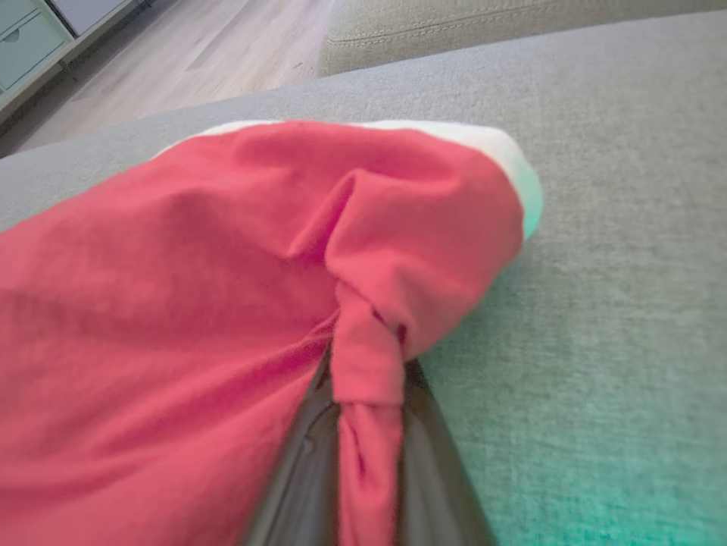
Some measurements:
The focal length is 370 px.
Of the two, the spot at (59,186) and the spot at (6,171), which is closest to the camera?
spot at (59,186)
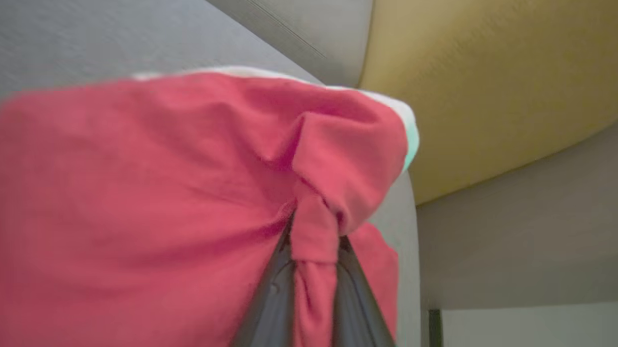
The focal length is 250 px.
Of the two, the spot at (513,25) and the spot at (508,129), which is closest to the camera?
spot at (513,25)
